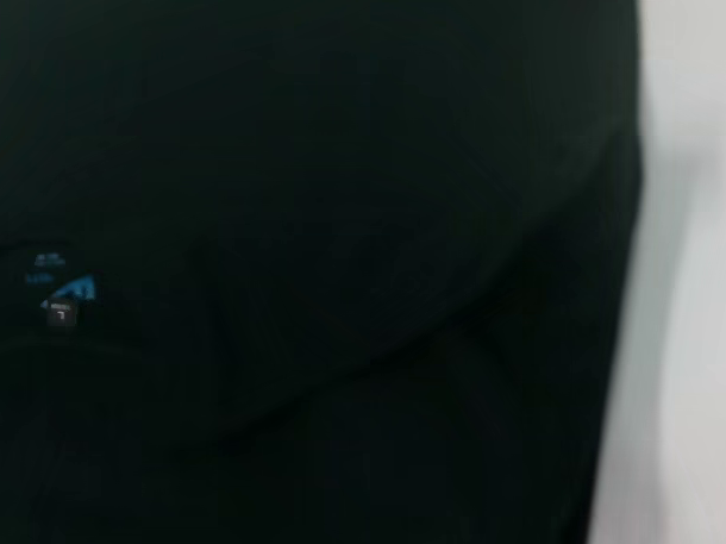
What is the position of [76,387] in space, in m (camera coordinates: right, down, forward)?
(-0.127, 0.051, 0.326)

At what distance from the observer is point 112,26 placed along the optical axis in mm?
444

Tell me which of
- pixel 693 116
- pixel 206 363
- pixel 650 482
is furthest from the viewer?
pixel 206 363

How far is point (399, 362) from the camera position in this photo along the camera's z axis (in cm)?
26.8

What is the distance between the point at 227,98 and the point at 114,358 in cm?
14.3

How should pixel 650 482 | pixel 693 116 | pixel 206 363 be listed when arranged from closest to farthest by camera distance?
pixel 650 482 < pixel 693 116 < pixel 206 363

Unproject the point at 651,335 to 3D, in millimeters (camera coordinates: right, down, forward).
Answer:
(95, 21, 236)

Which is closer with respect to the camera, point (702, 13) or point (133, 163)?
point (702, 13)

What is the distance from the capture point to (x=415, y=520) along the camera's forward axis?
24.0 cm

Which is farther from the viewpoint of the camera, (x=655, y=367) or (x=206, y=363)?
(x=206, y=363)

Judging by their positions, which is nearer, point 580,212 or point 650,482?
point 650,482

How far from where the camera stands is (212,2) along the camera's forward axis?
415 mm

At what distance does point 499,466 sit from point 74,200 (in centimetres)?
26.7

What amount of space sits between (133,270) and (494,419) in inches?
7.49

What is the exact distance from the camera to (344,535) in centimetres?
24.7

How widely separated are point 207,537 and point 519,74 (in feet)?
0.730

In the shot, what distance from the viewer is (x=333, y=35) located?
1.191ft

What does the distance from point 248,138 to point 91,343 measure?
12.1cm

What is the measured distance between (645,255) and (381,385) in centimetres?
10.4

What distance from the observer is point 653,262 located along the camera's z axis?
24.7 centimetres

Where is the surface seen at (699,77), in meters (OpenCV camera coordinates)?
(0.127, -0.073, 0.272)

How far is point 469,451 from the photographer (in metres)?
0.243

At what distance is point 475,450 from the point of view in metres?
0.242
